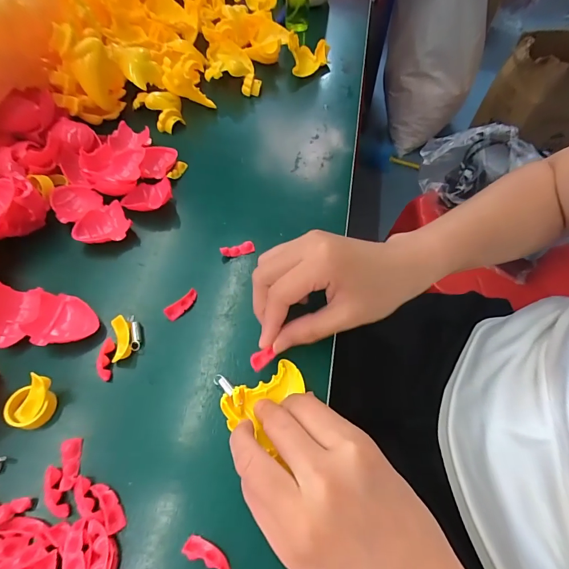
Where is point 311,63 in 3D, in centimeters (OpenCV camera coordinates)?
(3.7, -30.1, 46.9)

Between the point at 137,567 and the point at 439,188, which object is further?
the point at 439,188

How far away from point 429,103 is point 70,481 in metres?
1.56

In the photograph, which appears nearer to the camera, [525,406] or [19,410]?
[19,410]

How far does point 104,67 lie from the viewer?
1.171ft

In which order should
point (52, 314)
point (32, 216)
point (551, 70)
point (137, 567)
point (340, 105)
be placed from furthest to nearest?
point (551, 70) → point (340, 105) → point (32, 216) → point (52, 314) → point (137, 567)

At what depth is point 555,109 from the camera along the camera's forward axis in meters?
1.14

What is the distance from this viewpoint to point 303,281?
0.713 ft

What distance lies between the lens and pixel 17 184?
279mm

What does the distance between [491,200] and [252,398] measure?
10.18 inches

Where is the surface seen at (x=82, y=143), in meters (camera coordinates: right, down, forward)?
(-0.197, -0.138, 0.347)

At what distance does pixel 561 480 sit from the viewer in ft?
0.78

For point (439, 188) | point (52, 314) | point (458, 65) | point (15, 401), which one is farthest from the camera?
point (458, 65)

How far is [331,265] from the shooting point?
21.5 cm

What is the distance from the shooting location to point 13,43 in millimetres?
312

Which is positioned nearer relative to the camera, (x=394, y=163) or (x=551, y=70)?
(x=551, y=70)

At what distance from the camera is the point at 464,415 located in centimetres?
29.8

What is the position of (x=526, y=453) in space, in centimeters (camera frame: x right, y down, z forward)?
(17.7, 12.3, 25.5)

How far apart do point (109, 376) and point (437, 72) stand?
4.986 feet

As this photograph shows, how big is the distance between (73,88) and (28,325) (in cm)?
25.0

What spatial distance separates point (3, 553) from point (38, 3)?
42.6 cm

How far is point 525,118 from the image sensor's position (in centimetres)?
116.7

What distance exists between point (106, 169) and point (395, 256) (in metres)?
0.27
